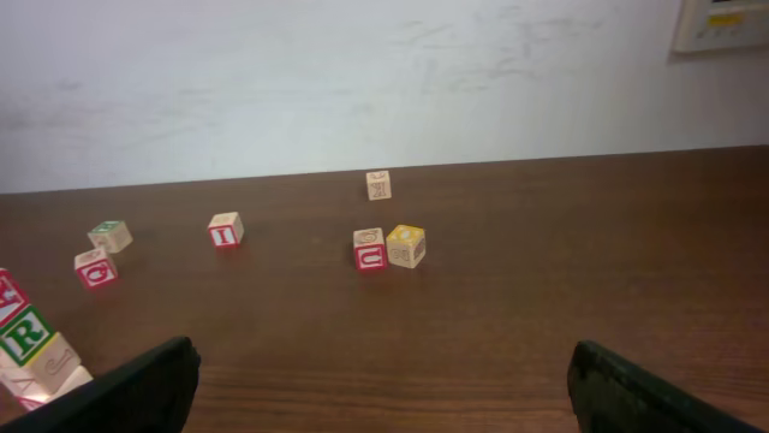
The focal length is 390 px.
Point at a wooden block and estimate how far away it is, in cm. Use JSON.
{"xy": [406, 247], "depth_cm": 38.8}
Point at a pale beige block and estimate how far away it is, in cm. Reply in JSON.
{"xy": [377, 178], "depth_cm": 52.8}
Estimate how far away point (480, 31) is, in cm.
52.0
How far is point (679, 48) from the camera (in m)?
0.50
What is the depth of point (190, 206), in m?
0.58
